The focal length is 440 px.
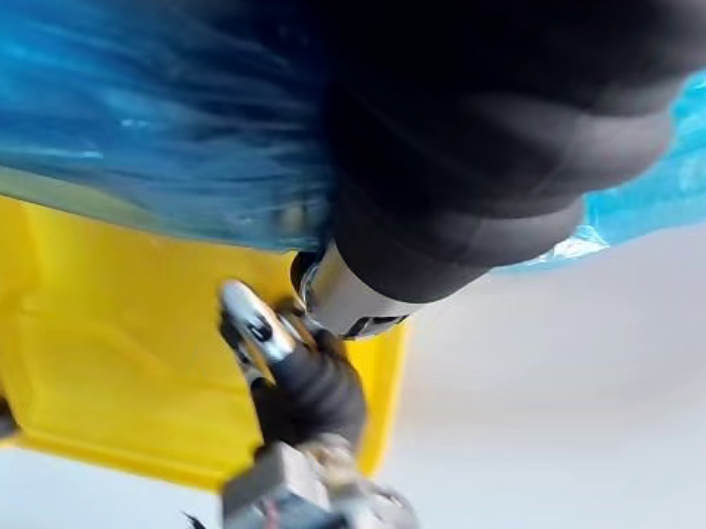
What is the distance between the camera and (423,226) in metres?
0.091

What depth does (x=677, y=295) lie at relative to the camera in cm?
25.6

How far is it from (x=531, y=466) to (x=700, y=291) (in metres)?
0.170

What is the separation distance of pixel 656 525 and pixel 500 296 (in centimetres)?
23.1

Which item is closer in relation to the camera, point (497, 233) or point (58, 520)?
point (497, 233)

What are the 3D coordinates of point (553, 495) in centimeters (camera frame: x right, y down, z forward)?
(15.2, 17.5, 34.5)

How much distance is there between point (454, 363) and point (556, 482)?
13.0 cm

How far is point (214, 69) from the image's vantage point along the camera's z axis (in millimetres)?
112

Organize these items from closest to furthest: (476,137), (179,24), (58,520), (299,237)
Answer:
(476,137) < (179,24) < (299,237) < (58,520)

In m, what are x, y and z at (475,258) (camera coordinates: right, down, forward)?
(0.026, -0.001, 0.095)

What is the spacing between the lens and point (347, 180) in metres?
0.095

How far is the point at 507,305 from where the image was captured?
0.911 feet

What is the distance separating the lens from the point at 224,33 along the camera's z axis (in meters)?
0.107

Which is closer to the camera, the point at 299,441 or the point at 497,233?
the point at 497,233

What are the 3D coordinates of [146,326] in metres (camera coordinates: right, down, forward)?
(-0.160, 0.048, 0.347)

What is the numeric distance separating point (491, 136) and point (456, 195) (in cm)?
1.6

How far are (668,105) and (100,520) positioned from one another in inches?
23.21

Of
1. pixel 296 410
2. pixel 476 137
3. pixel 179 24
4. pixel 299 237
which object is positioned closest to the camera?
pixel 476 137

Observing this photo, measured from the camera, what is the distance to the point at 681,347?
270 mm

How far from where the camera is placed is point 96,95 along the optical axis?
0.119 metres

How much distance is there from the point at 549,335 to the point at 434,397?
0.091 meters

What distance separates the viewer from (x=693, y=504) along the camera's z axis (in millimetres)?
326

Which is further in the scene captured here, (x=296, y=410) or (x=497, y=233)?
(x=296, y=410)
